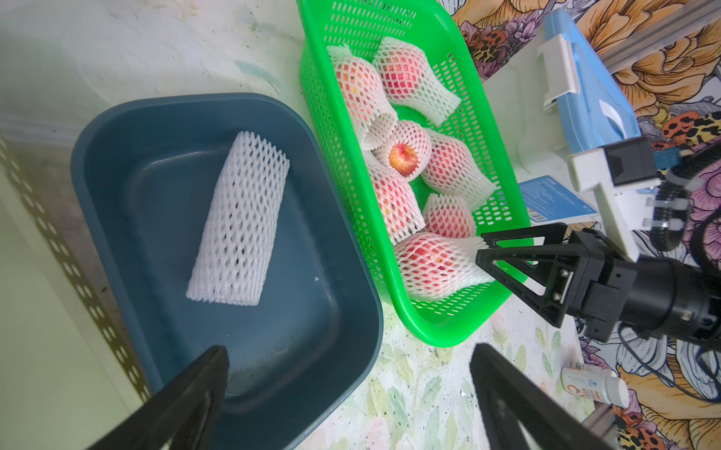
In this wrist-cam shot, is the tub @ (117, 128) right of the fingers?
A. No B. Yes
=> A.
How far ahead of the fingertips, along the approach axis, is the tub @ (117, 128)?
A. 180mm B. 111mm
=> B.
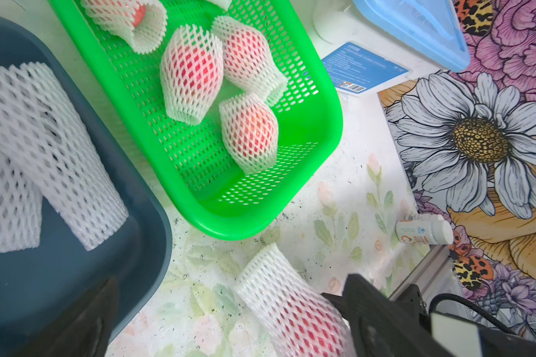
In this wrist-cam shot, is the green basket @ (323, 157) right of the fingers?
A. Yes B. No
=> A.
How far ahead of the fingertips, along the approach axis, is the wrapped apple @ (293, 313)?
A. 18mm B. 68mm C. 9mm D. 35mm
=> B.
